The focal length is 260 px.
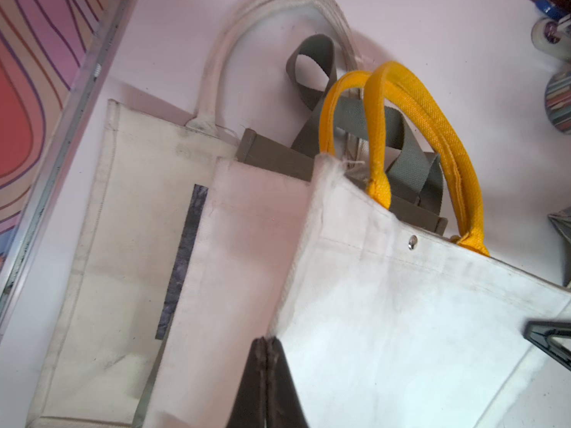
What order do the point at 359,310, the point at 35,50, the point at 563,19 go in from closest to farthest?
the point at 359,310
the point at 35,50
the point at 563,19

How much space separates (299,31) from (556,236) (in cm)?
43.6

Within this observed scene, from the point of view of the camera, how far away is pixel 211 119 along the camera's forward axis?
0.251 m

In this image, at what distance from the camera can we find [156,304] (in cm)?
26.5

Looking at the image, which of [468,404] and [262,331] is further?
[468,404]

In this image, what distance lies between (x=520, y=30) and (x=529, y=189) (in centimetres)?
20.4

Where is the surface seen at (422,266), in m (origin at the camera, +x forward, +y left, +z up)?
(0.176, -0.087, -0.032)

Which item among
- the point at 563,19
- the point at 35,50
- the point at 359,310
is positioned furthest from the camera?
the point at 563,19

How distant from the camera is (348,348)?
0.497 feet

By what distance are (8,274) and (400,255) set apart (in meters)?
0.424

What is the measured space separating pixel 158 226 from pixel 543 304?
1.151ft

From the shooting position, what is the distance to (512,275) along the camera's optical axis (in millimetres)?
215

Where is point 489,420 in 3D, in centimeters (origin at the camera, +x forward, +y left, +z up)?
(25.1, -18.1, -17.3)

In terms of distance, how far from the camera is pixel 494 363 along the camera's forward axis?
23.5cm

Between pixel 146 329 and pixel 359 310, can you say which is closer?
pixel 359 310

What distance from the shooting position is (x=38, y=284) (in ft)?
0.819

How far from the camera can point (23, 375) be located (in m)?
0.248

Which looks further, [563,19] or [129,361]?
[563,19]

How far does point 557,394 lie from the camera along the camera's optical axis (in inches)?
15.72

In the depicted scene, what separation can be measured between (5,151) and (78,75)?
11.8 centimetres

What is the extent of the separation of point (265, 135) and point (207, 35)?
0.402 ft

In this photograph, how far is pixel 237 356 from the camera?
154 mm

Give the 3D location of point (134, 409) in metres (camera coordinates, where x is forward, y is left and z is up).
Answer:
(0.268, 0.164, -0.198)
